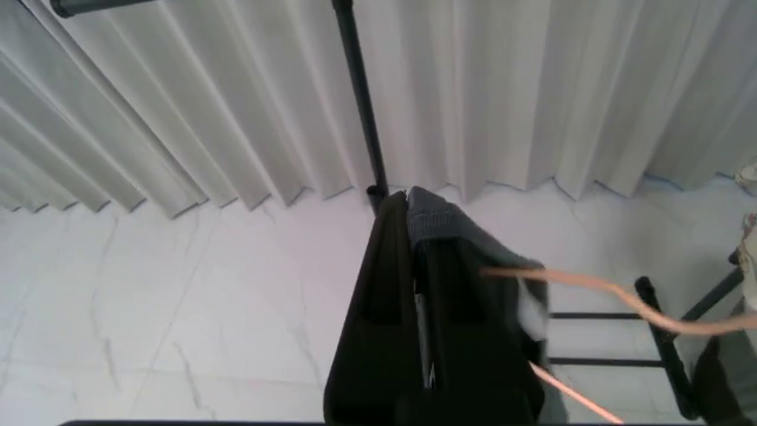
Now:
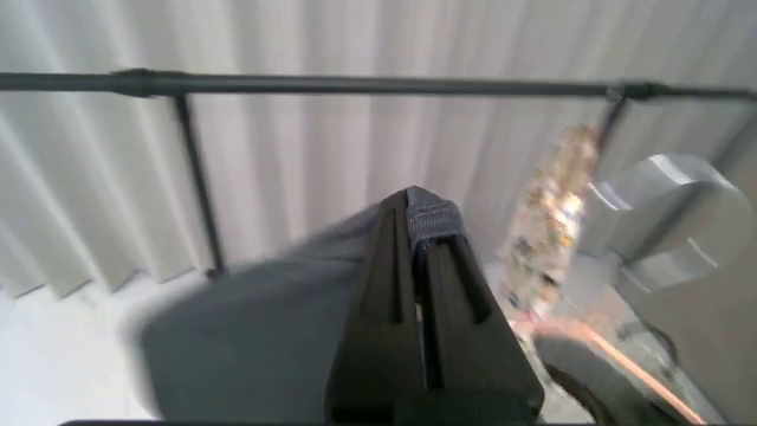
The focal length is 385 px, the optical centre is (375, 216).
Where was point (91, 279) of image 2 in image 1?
[270, 194]
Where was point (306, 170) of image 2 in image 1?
[468, 80]
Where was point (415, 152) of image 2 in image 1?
[612, 44]
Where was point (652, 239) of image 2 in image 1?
out of view
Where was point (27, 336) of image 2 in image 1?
[230, 240]
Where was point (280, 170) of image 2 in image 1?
[439, 82]
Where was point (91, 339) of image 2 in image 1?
[274, 246]
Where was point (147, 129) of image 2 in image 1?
[306, 47]
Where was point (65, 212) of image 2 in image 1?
[246, 135]
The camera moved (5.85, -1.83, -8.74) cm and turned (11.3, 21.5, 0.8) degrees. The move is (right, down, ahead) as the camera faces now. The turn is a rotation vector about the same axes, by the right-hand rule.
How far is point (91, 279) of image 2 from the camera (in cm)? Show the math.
In image 1: (270, 194)
Lens distortion: small
Corrected for the turn = (270, 194) rotated by (-11.3, -21.5, -0.8) degrees = (85, 278)
Parallax in x = 85 − 91 = -6 px, too small to triangulate
Depth ≈ 150.3 cm
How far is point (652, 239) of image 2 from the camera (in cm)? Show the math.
In image 1: out of view, so can't triangulate
Depth ≈ 167.9 cm
